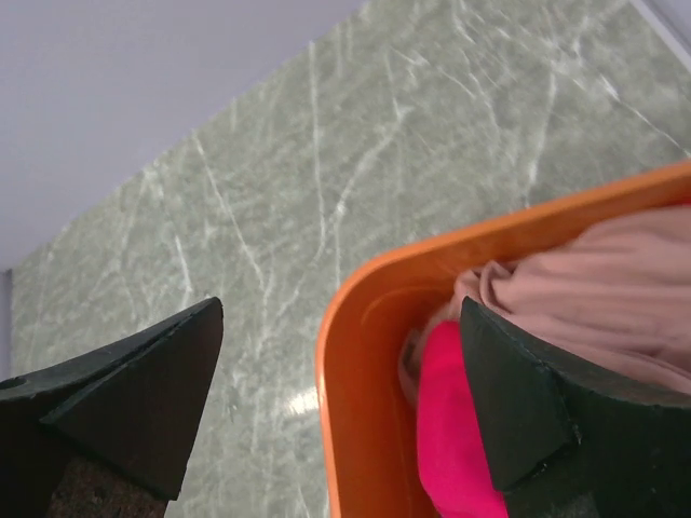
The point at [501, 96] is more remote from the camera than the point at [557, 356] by 36.8 cm.
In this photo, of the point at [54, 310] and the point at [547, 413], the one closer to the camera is the point at [547, 413].
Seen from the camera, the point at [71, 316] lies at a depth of 73.5 cm.
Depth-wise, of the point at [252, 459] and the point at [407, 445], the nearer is the point at [407, 445].
